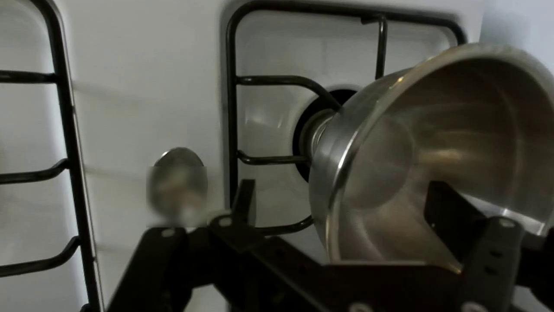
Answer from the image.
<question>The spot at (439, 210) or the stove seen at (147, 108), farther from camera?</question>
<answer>the stove seen at (147, 108)</answer>
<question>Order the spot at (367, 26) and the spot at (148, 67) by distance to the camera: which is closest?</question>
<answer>the spot at (148, 67)</answer>
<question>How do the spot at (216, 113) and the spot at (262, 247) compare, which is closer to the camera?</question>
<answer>the spot at (262, 247)</answer>
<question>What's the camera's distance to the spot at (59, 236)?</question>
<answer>around 9.5 inches</answer>
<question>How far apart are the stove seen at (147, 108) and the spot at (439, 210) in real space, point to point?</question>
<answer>around 7.6 inches</answer>
